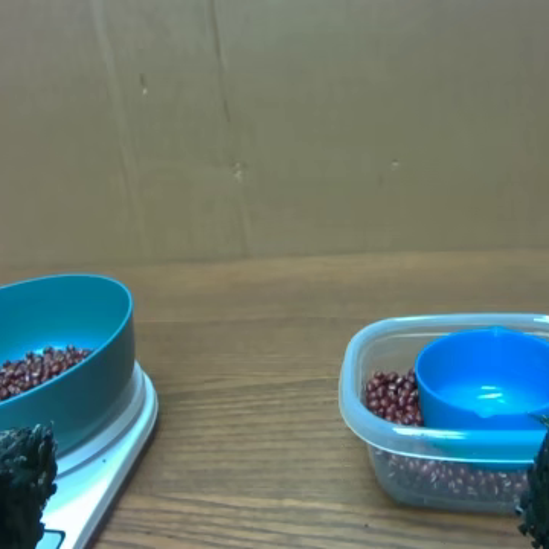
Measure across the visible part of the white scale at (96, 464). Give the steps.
Real size ≈ 3.6 cm
Edge pixels: (75, 448), (124, 477)
Size in the image = √((124 − 75)² + (477 − 448)²) = 57 px
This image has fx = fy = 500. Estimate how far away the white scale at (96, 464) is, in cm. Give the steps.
Distance from the camera = focal length × real size / size in the image = 500 × 3.6 / 57 = 31.6 cm
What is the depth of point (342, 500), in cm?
29.9
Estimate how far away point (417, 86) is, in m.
0.54
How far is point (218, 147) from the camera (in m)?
0.60
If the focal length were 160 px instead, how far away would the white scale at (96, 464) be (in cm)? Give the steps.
Distance from the camera = focal length × real size / size in the image = 160 × 3.6 / 57 = 10.1 cm
